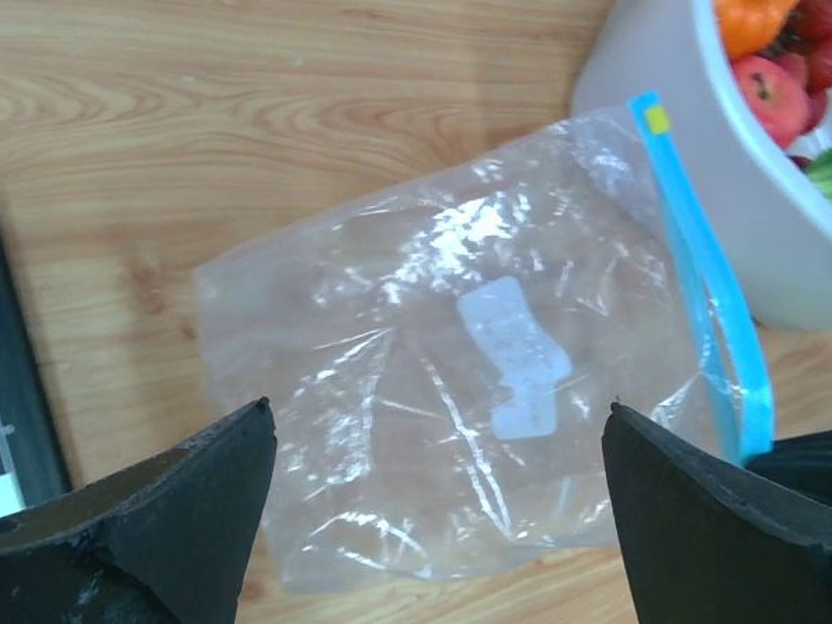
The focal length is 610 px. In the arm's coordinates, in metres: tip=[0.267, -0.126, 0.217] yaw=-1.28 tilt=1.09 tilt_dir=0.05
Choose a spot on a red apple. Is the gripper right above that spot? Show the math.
Red apple: at (773, 91)
Going straight down, the gripper lands at: (282, 420)
Error right in the image ≈ 0.287 m
Error up in the image ≈ 0.219 m
Image right, in the arm's axes = (cos(yaw), sin(yaw)) = (cos(-1.28), sin(-1.28)) = (0.287, -0.958)
Image up, in the arm's axes = (-sin(yaw), cos(yaw)) = (0.958, 0.287)
Move = error right · image right + error up · image up = 0.287 · (0.287, -0.958) + 0.219 · (0.958, 0.287) = (0.292, -0.212) m
Target = tip + move = (0.267, -0.126) + (0.292, -0.212) = (0.559, -0.338) m
Length of the move = √(0.292² + (-0.212)²) = 0.361 m
Lined up (within 0.02 m)? 0.361 ≥ 0.02, so no
